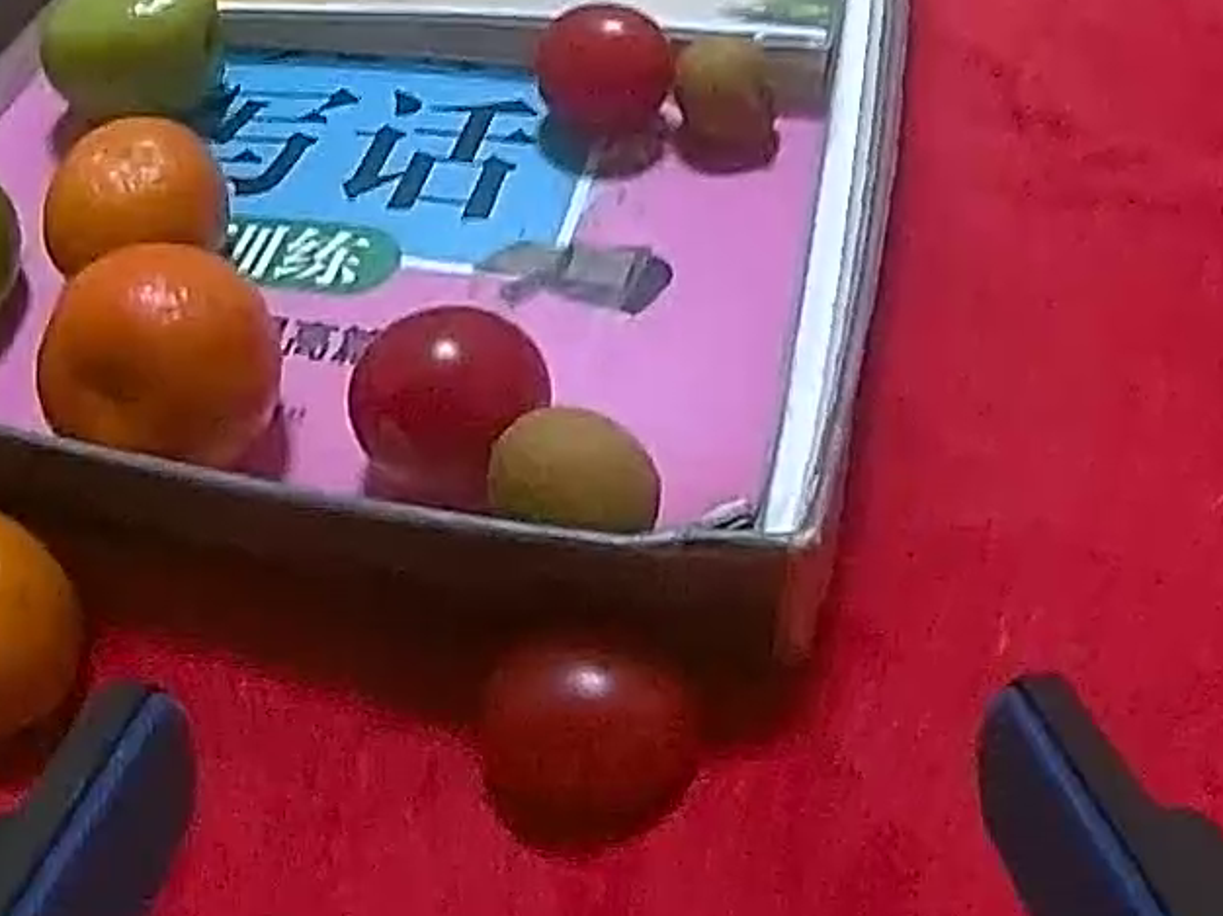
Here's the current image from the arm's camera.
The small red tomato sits six inches from the camera.
